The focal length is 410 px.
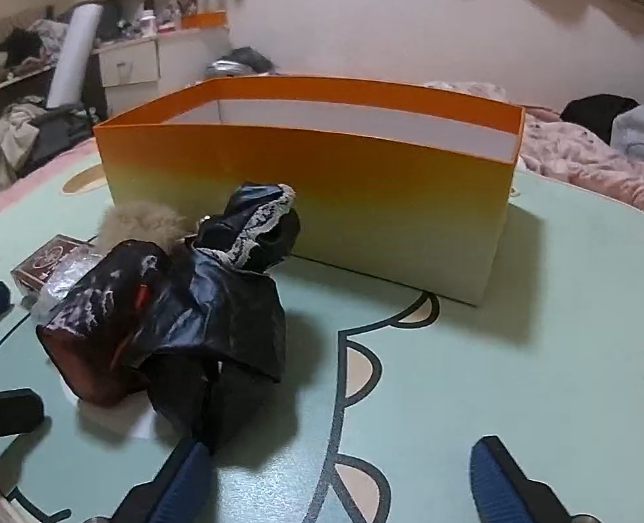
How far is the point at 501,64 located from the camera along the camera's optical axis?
47.46 inches

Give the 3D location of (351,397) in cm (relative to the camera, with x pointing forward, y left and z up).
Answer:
(13.5, -1.0, -4.7)

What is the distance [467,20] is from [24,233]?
143.5cm

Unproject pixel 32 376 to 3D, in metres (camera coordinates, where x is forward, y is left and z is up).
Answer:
(0.144, 0.132, -0.044)

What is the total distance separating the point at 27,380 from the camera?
14.2cm

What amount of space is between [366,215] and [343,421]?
86mm

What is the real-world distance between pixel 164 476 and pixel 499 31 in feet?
4.959

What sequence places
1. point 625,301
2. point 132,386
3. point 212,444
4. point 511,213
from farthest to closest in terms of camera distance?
point 511,213 → point 625,301 → point 132,386 → point 212,444

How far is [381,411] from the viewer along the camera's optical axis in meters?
0.129

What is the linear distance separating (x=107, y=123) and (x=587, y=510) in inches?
12.35

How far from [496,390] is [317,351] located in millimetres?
70

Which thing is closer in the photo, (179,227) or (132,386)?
(132,386)

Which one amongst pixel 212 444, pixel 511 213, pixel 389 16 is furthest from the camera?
pixel 389 16

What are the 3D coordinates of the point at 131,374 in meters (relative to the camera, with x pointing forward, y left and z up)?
(0.132, 0.070, -0.038)

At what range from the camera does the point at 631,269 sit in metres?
0.197

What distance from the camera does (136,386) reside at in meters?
0.137

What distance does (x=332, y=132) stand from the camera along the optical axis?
156 millimetres

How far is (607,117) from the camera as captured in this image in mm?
962

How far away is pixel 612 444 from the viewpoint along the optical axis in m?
0.108

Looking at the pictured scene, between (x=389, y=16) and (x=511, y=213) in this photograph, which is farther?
(x=389, y=16)

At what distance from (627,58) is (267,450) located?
152.5 cm

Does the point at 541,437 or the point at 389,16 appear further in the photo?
the point at 389,16

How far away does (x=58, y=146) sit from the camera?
4.884 ft
